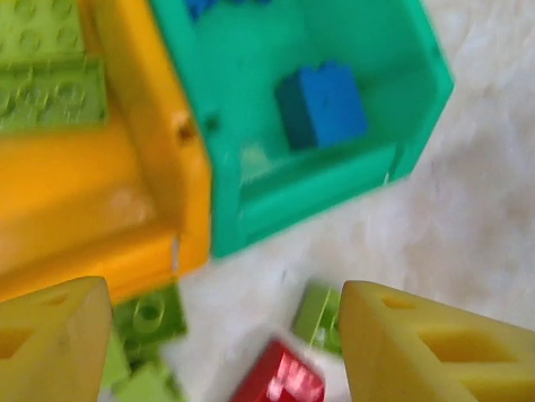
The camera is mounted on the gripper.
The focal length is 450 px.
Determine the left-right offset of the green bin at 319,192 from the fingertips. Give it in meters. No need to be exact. For the green bin at 319,192: 0.05 m right.
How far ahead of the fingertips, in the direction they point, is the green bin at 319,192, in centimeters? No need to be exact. Approx. 11 cm.
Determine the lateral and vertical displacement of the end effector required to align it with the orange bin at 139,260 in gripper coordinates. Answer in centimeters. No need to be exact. It's 3 cm left and 5 cm down in the gripper's frame.
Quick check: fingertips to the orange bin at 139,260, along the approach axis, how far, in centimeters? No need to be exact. Looks like 7 cm.
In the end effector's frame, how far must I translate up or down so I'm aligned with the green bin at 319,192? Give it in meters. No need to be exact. The TCP, moving up or down in the gripper frame to center on the green bin at 319,192, needs to go 0.04 m down.
